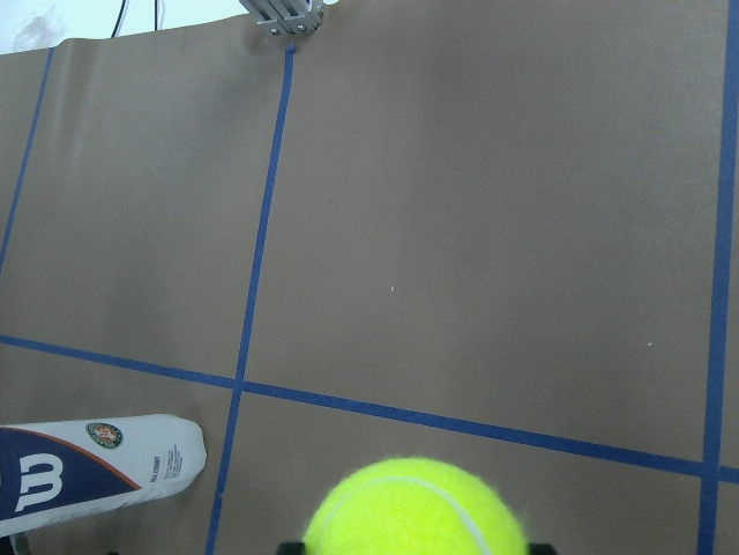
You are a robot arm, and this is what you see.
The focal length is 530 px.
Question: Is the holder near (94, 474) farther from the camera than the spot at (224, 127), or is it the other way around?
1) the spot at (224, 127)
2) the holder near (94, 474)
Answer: 1

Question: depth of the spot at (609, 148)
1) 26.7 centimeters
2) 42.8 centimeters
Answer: 2

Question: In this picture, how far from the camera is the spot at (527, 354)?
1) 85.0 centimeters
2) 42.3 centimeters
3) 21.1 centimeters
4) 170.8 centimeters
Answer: 2

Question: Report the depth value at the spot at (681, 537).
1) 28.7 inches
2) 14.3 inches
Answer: 2

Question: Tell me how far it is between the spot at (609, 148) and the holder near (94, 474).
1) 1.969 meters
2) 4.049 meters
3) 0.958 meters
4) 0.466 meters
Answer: 4

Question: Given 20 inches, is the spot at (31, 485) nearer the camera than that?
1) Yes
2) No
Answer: 1

